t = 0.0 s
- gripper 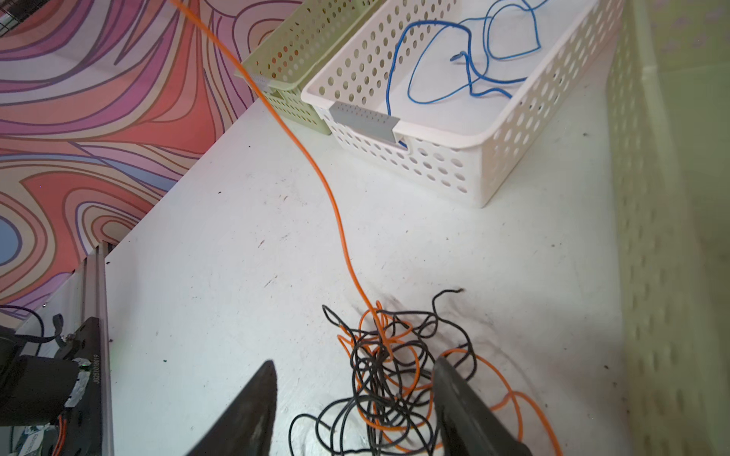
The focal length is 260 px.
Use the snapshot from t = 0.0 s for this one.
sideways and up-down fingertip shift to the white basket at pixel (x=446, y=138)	right: 61 mm, up: 62 mm
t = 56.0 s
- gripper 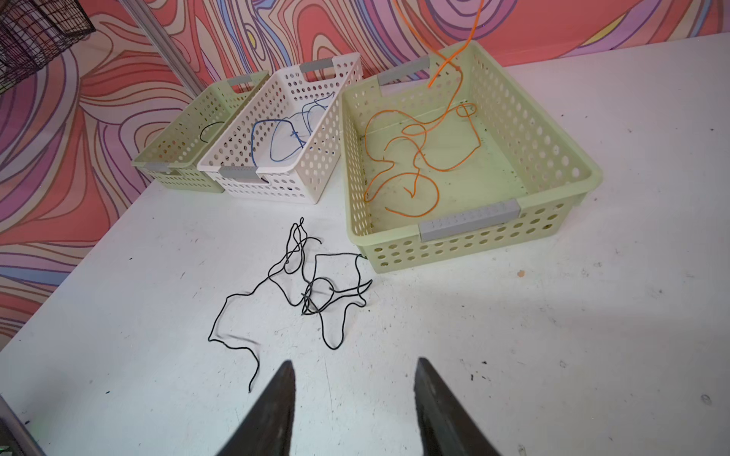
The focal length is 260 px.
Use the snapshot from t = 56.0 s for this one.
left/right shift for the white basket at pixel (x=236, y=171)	left: 163 mm
